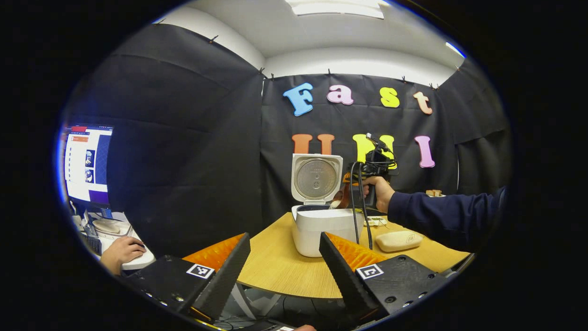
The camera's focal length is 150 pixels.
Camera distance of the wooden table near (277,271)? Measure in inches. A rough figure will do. Looks like 12 in.
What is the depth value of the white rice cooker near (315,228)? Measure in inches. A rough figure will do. 14 in, roughly.
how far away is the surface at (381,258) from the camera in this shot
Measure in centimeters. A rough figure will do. 7 cm, roughly.
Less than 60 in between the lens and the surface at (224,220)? Yes.
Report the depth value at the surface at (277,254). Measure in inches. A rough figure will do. Around 16 in.
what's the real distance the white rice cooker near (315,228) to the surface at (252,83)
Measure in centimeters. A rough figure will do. About 128 cm.
